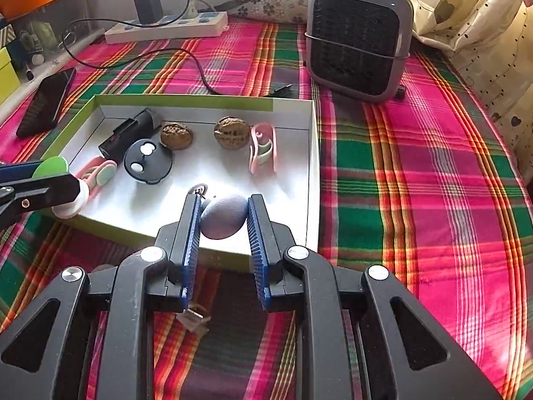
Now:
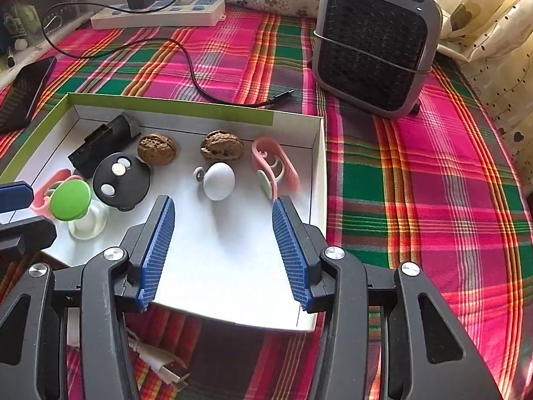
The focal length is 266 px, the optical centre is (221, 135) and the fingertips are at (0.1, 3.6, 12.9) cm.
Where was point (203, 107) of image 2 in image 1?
[214, 99]
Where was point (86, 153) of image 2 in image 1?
[115, 141]
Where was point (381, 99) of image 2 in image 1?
[366, 86]
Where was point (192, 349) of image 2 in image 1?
[213, 296]
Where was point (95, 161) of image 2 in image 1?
[124, 146]
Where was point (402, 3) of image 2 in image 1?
[376, 1]
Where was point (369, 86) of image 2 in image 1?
[355, 75]
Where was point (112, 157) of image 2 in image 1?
[139, 142]
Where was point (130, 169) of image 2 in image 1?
[155, 151]
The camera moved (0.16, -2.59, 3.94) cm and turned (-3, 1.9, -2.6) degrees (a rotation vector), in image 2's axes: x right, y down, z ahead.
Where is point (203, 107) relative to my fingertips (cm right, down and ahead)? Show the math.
Same point in image 1: (214, 99)
Lens distortion: small
With the camera's turn undone = (214, 99) rotated by (3, -1.9, 2.6) degrees = (207, 84)
Disparity in y = 84 - 107 = -23 px
Pixels from centre = 84 - 135 = -51 px
Depth = (focal length * move down - pixels from centre * move ahead) / disparity = (266 * (-2.59) - (-51) * 3.94) / (-23) = (-688.94 - (-200.94)) / (-23) = -488 / (-23) = 21.2 cm
Right of the camera = (x - centre x) * depth / focal length = (203 - 221) * 21.2 / 266 = -1.4 cm
Down from the camera = (y - centre y) * depth / focal length = (107 - 135) * 21.2 / 266 = -2.2 cm
Offset = (right, down, depth) - fingertips = (-1.4, -2.2, 21.2) - (0.1, 3.6, 12.9) = (-1.5, -5.8, 8.3) cm
Between the fingers? no
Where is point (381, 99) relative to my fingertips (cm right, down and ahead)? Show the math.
Same point in image 1: (366, 86)
Lens distortion: too large to triangulate
Estimated depth ≈ 21.3 cm
Right of the camera ≈ 14.9 cm
Down from the camera ≈ -3.3 cm
Offset = (right, down, depth) - fingertips = (14.9, -3.3, 21.3) - (0.1, 3.6, 12.9) = (14.8, -6.9, 8.4) cm
Between the fingers? no
